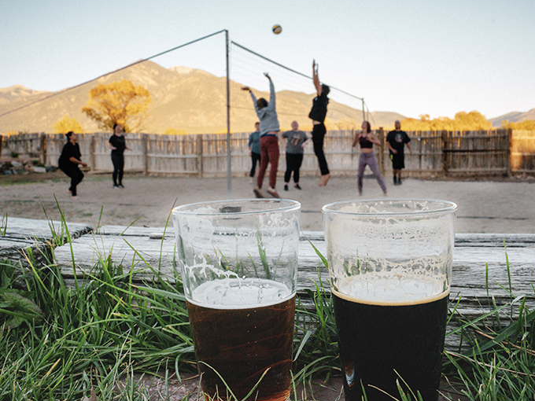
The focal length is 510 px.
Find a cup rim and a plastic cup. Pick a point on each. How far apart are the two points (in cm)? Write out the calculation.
Cup rim: pixel (389, 214), depth: about 31.3 cm
Plastic cup: pixel (241, 300), depth: about 34.1 cm
Difference across the image: about 11.2 cm
Depth difference = 34.1 - 31.3 = 2.8 cm
Straight-line distance = sqrt(difference across the image^2 + depth difference^2) = sqrt(11.2^2 + 2.8^2) = 11.5 cm
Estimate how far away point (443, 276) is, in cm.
33.5
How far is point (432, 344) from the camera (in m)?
0.329
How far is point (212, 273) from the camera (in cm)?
35.4
